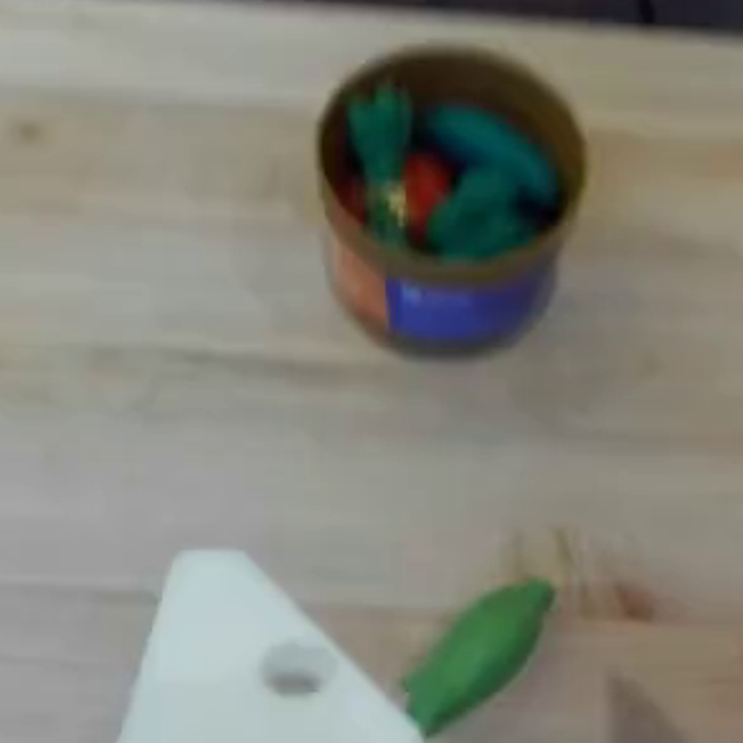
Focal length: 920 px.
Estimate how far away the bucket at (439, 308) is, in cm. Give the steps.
True span ≈ 16.0 cm
Edges: (451, 46), (451, 351)
Span in pixels = 351 − 46 = 305 px
Distance from the camera = focal length × true span ÷ span in pixels = 920 × 16.0 ÷ 305 = 48.3 cm
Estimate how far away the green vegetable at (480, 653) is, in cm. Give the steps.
True span ≈ 3.7 cm
Edges: (451, 623), (508, 681)
Span in pixels = √((508 − 451)² + (681 − 623)²) = 81 px
Distance from the camera = focal length × true span ÷ span in pixels = 920 × 3.7 ÷ 81 = 42.0 cm
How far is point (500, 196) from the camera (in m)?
0.465
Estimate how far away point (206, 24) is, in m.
0.622
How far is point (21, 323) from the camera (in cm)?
51.9
